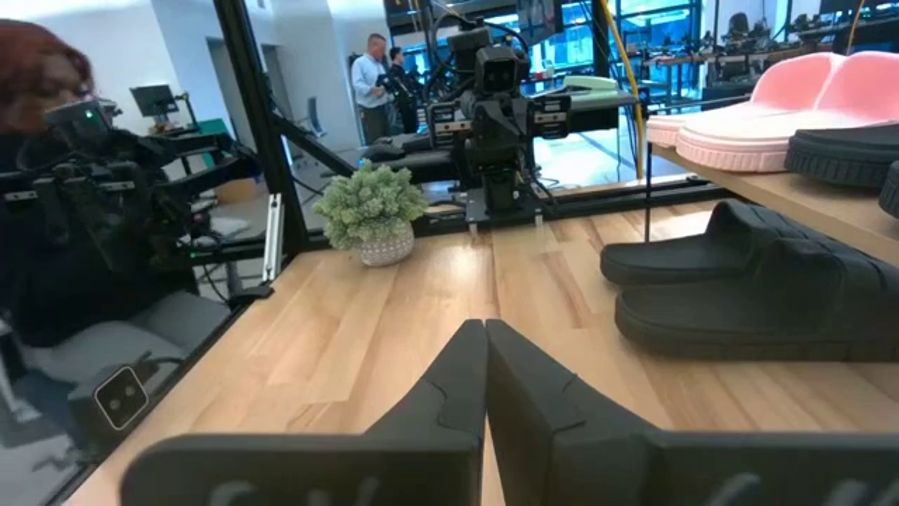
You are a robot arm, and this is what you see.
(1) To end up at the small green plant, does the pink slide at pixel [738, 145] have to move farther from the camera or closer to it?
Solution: farther
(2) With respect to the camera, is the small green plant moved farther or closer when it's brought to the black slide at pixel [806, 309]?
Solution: closer
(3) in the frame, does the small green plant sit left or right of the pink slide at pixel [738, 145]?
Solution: left
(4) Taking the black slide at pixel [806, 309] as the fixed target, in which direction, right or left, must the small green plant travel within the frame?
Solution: right
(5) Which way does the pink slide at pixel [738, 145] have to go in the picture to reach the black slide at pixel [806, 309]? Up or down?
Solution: down
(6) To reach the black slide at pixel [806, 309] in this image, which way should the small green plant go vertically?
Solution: down
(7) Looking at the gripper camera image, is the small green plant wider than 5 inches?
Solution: no
